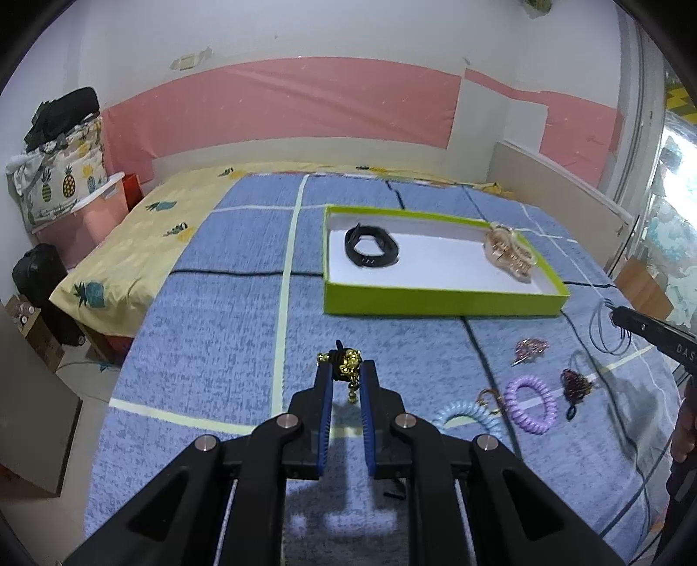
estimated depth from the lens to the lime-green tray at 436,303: 9 inches
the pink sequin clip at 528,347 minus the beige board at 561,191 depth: -23 inches
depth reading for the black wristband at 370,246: 12 inches
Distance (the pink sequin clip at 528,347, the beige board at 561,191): 42 inches
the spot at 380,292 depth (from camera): 8 inches
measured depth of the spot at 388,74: 38 inches
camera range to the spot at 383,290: 8 inches
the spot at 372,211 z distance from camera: 12 inches
